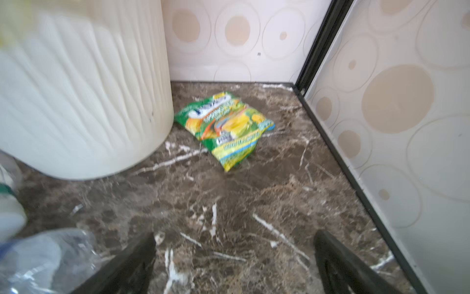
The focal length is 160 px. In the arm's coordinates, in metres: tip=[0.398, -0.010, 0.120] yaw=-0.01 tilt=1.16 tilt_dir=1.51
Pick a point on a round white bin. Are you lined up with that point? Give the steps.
Round white bin: at (87, 103)
Spot straight below the gripper: (220, 265)
Gap right in the picture ≈ -0.137 m
Gap up in the picture ≈ 0.106 m
Picture right, in the arm's axes = (cos(yaw), sin(yaw)) = (cos(-0.01), sin(-0.01)) = (1.000, -0.010)
Picture up, in the arm's axes = (-sin(yaw), cos(yaw)) = (0.010, 1.000)
Move = gap right * picture right + gap up * picture up = -0.137 * (1.000, -0.010) + 0.106 * (0.010, 1.000) = (-0.136, 0.107) m
New position = tip + move = (0.398, -0.010) + (-0.136, 0.107) = (0.262, 0.097) m
Length of the move = sqrt((-0.136)^2 + 0.107^2) = 0.173 m
Lined up (within 0.02 m)? 0.173 >= 0.02, so no
